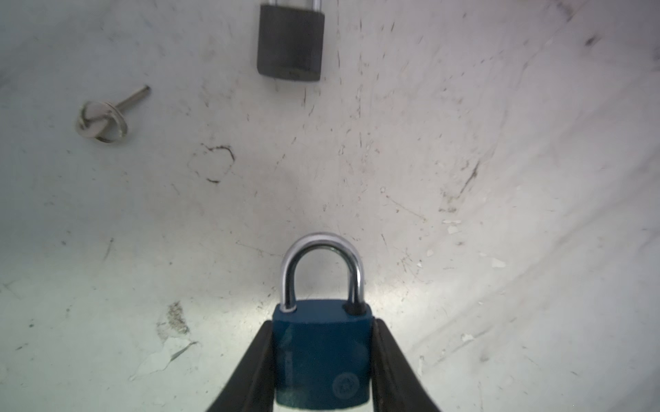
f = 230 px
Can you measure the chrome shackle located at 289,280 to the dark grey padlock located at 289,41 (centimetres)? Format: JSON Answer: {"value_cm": 10.4}
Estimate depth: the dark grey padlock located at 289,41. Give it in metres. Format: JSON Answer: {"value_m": 0.113}
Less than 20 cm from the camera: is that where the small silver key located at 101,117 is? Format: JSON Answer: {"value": true}
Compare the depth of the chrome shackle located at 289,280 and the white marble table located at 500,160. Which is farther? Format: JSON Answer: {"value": "white marble table"}
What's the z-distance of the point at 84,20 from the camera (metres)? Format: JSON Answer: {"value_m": 0.116}
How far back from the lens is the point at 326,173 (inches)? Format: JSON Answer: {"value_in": 5.1}
